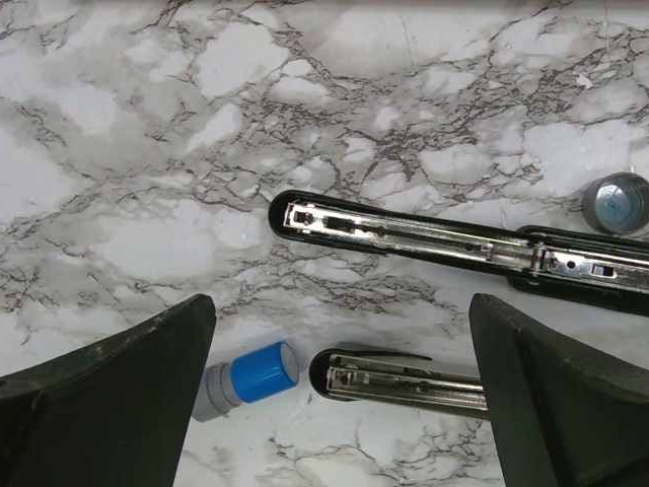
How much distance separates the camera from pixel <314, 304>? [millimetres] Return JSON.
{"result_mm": 264}
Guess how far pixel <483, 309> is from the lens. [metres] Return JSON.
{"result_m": 0.132}
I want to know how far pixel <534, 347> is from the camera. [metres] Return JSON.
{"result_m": 0.094}
